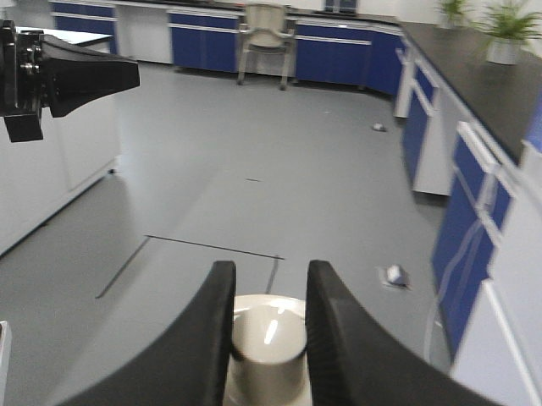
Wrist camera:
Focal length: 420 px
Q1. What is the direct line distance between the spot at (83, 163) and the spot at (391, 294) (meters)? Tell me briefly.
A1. About 1.60 m.

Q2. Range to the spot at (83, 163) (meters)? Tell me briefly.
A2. The spot at (83, 163) sits about 2.11 m away.

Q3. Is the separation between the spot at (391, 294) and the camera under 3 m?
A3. yep

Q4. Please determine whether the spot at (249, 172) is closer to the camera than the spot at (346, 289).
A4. nope

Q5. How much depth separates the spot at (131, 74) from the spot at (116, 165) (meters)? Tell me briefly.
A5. Just about 2.19 m.

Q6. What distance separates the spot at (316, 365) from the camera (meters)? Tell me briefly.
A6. The camera is 0.10 m from the spot at (316, 365).

